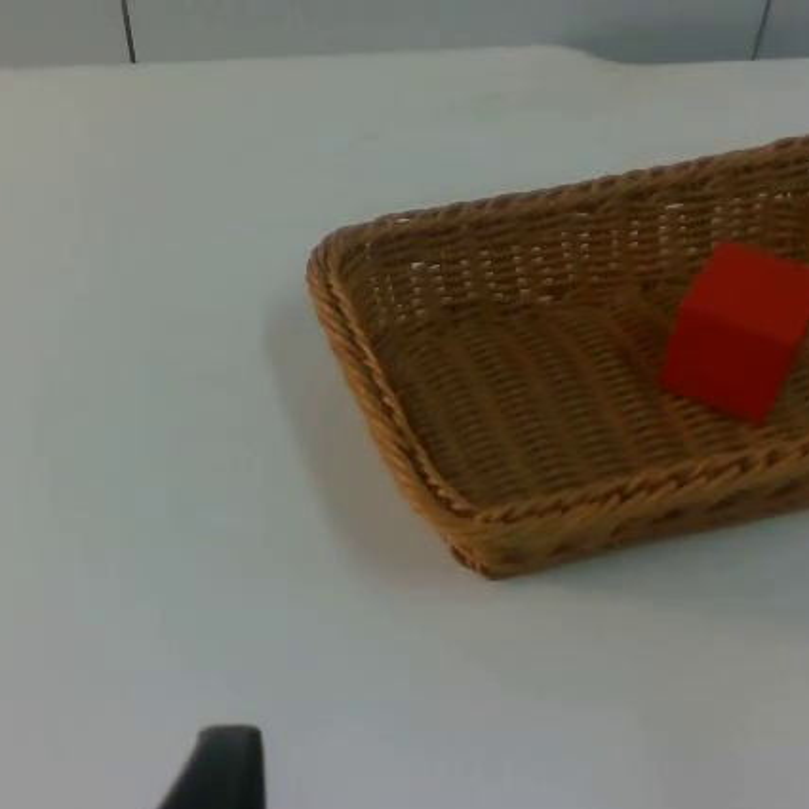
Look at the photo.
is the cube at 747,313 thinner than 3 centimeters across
No.
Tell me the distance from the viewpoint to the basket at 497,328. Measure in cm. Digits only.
56.7
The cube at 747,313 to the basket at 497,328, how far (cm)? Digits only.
12.0
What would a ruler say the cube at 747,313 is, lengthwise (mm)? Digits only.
69
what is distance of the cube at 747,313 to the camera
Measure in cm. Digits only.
48.6
